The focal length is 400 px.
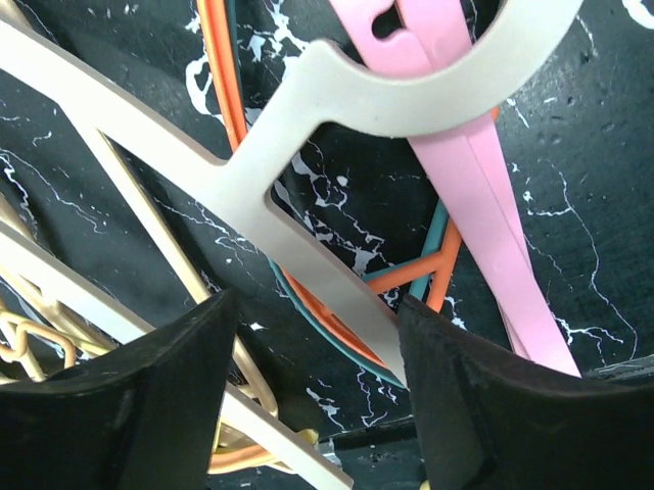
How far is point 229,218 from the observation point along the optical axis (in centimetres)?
13.5

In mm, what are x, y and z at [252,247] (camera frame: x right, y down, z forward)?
(-32, 0, 192)

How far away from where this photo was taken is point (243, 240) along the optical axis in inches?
7.53

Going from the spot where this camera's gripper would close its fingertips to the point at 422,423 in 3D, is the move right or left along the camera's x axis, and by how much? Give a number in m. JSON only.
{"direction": "right", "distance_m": 0.030}

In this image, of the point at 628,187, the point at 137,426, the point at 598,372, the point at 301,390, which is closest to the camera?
the point at 137,426

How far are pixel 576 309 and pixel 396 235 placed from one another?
89 millimetres

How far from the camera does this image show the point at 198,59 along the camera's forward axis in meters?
0.15

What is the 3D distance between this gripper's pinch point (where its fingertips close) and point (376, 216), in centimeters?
4.7

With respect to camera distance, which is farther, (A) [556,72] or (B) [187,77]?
(B) [187,77]

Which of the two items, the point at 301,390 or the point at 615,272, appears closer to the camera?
the point at 615,272

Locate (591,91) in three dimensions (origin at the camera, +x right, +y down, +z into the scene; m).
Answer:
(0.092, -0.053, 0.134)

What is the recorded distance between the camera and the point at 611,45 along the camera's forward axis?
0.13m

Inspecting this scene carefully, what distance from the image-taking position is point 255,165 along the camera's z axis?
0.12 meters

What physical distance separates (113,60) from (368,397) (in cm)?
21.0

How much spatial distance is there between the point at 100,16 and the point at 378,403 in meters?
0.23

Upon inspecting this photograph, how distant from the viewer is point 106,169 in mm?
178

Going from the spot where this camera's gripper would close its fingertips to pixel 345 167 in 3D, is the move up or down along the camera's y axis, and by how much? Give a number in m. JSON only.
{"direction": "up", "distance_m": 0.051}

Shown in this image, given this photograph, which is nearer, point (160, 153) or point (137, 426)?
point (137, 426)

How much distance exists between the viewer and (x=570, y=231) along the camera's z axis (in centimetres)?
16.0

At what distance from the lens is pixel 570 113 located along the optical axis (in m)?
0.14

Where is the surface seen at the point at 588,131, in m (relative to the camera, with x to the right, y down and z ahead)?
(0.095, -0.041, 0.140)

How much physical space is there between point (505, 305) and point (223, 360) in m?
0.11

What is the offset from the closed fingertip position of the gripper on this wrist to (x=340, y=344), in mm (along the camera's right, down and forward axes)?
(12, 28, 43)

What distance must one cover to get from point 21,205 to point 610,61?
26.2 cm

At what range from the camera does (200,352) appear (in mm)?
106

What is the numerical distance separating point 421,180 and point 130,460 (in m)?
0.13

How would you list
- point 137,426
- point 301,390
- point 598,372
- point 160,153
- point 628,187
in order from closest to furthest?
point 137,426
point 160,153
point 628,187
point 598,372
point 301,390
